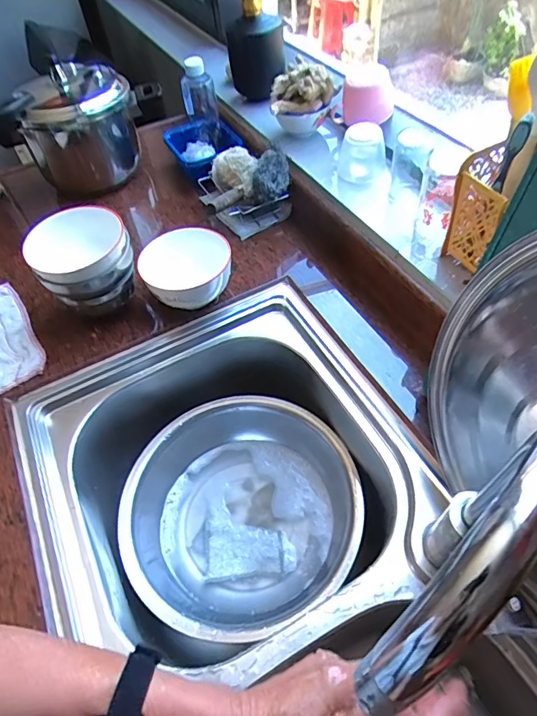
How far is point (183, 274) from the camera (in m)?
0.62
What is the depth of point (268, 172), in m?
0.70
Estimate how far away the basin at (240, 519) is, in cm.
65.5
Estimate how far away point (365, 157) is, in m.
0.67
